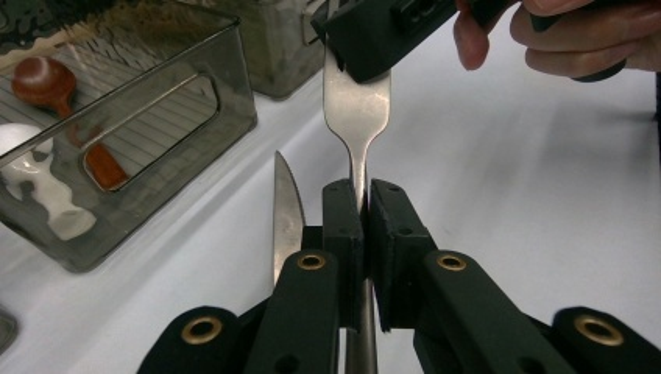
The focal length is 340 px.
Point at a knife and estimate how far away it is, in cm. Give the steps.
Pixel: (287, 206)
Endpoints: (273, 217), (303, 217)
Size in pixels = 303 - 273 = 30 px
Real size ~ 1.8 cm
Distance = focal length * real size / size in pixels = 340 * 1.8 / 30 = 20.4 cm
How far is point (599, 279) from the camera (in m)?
0.17
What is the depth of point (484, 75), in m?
0.29
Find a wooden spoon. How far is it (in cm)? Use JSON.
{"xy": [44, 80], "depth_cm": 26.1}
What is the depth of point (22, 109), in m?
0.27
